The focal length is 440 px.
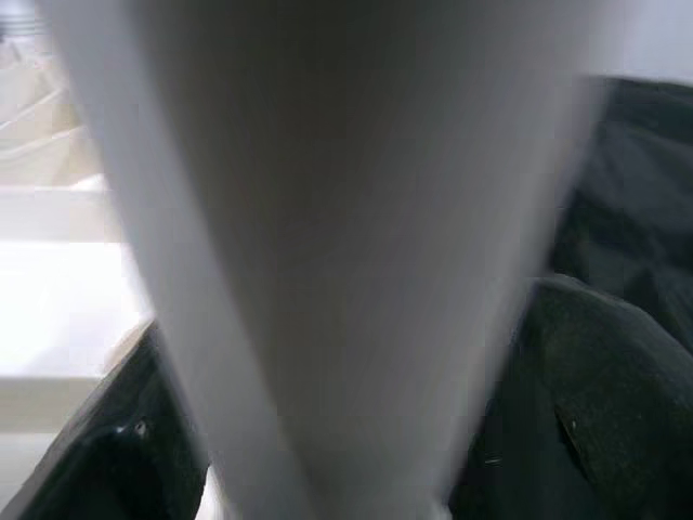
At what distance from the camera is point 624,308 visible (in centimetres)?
8.0

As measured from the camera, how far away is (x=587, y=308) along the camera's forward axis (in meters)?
0.079

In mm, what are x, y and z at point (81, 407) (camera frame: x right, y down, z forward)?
(-39, 22, 64)

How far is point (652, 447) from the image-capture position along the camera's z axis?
0.060m

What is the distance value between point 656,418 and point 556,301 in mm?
25

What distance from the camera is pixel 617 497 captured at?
2.68 inches

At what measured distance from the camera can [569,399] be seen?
0.077 meters

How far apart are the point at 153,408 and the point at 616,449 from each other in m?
0.070

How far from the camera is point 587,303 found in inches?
3.14

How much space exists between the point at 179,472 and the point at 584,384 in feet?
0.219

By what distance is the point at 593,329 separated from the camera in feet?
0.238

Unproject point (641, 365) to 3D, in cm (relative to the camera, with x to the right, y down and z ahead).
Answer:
(4.2, 1.6, 6.2)

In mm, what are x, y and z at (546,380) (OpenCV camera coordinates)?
(38, 24, 82)

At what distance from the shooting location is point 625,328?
0.072 meters

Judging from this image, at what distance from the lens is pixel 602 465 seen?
7.1cm
